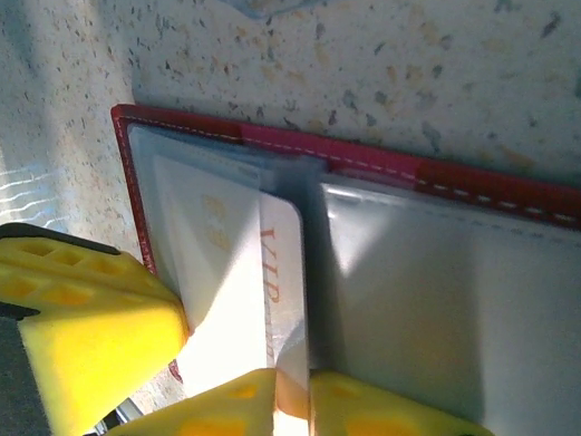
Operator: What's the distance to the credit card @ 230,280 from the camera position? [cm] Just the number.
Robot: 9.7
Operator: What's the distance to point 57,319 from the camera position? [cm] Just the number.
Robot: 9.8
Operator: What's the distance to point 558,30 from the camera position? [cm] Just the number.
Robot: 4.7
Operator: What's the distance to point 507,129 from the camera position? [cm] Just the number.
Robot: 5.4
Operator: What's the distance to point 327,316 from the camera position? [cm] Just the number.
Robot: 8.1
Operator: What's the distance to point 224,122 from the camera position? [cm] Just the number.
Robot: 9.5
